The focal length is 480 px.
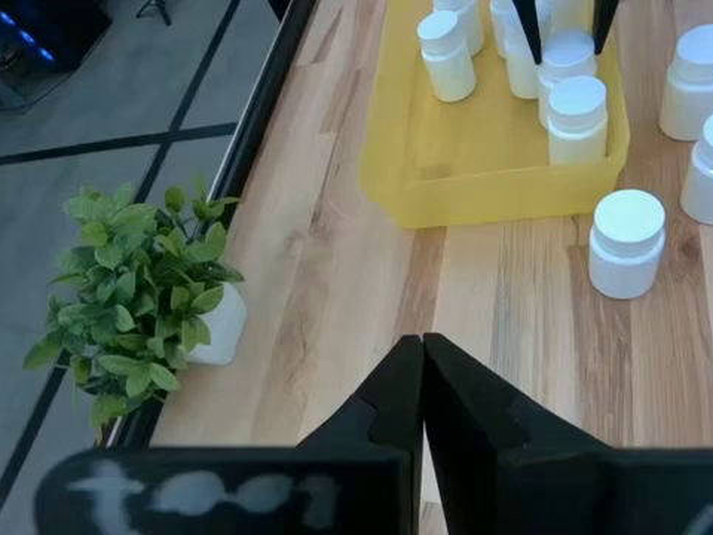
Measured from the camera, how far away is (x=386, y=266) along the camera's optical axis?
391mm

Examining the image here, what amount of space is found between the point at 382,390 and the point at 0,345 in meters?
2.351

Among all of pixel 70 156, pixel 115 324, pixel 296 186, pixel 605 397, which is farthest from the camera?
pixel 70 156

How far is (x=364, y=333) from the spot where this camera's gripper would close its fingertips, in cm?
26.3

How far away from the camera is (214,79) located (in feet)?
7.603

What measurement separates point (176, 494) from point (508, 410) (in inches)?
1.84

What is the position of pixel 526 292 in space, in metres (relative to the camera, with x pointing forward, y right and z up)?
(0.333, 0.120, -0.017)

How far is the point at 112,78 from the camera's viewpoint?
9.034ft

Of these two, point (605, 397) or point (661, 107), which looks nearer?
point (605, 397)

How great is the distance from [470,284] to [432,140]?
0.154 m

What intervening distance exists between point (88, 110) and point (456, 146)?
110.72 inches

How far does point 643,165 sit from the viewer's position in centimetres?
34.4

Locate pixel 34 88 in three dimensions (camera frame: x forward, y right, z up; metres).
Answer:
(3.086, -1.994, 1.113)

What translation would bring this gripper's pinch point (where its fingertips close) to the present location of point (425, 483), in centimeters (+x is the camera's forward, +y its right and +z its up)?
(19.3, 2.8, -11.7)

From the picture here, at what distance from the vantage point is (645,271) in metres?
0.274

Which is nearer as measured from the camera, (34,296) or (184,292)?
(184,292)

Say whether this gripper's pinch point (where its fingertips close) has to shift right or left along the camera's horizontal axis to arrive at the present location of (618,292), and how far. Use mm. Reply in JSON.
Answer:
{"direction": "right", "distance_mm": 151}

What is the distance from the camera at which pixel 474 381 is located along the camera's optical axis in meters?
0.078

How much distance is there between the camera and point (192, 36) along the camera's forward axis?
2.636m

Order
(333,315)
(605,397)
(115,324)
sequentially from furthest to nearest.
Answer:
(333,315), (115,324), (605,397)

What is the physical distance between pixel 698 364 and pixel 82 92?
128.20 inches

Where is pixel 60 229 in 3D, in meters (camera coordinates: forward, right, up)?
(2.192, -1.310, 0.167)

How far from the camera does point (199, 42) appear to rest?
2.570m

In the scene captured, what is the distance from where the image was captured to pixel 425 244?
0.387 metres

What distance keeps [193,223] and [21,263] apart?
88.69 inches

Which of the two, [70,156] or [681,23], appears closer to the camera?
[681,23]

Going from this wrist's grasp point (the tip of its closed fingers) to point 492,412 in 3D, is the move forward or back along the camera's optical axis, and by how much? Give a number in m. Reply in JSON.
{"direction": "back", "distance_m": 0.042}
